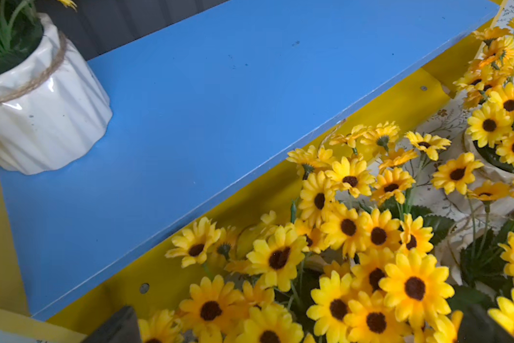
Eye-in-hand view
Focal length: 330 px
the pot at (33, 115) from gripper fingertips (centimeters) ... 21.9
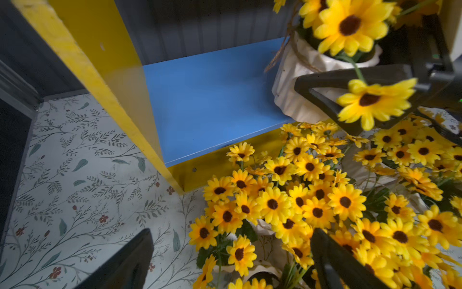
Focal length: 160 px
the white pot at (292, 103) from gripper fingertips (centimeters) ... 17.0
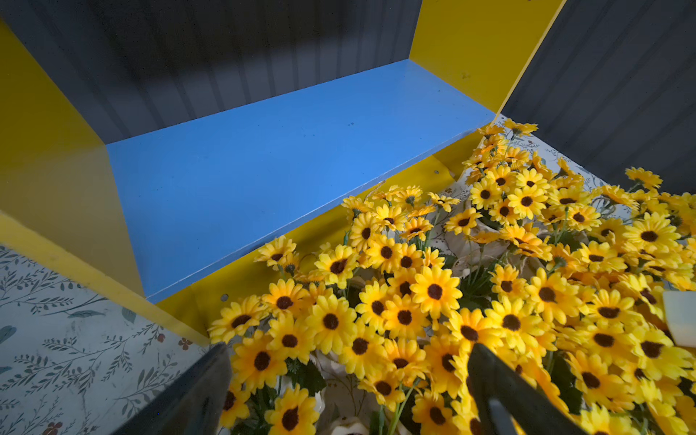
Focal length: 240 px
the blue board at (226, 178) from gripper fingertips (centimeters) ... 23.1
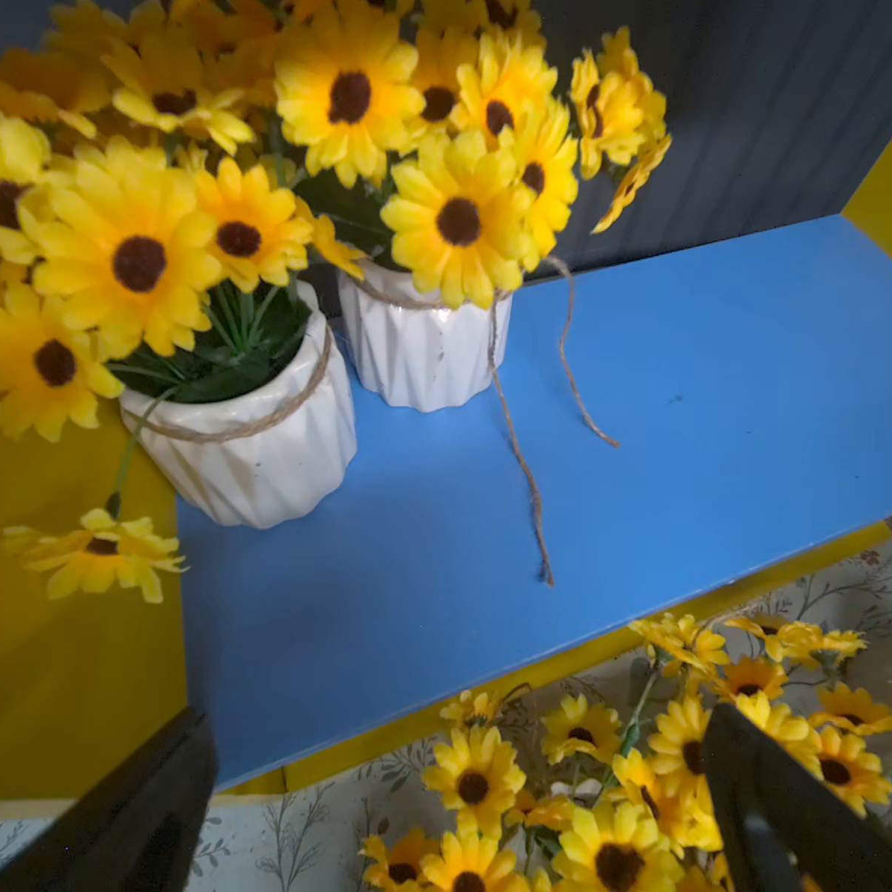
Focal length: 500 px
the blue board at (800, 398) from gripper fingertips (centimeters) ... 29.1
